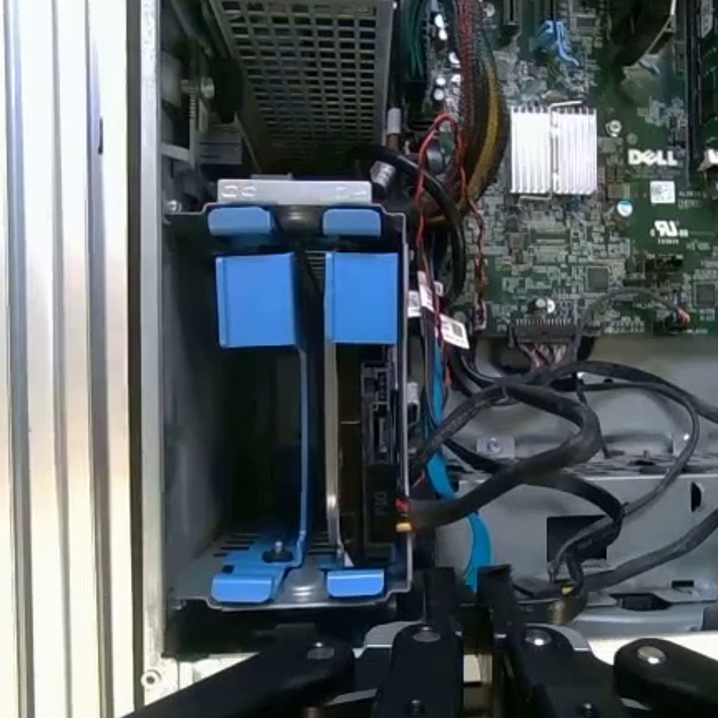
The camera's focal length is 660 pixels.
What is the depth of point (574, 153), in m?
0.332
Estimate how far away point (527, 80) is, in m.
0.334
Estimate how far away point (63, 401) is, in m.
0.330
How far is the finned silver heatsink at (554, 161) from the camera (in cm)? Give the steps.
True span ≈ 4.4 cm
Opposite edges: (554, 107), (554, 193)
Apparent span = 193 − 107 = 86 px
Distance = focal length × true span / apparent span = 660 × 4.4 / 86 = 33.8 cm
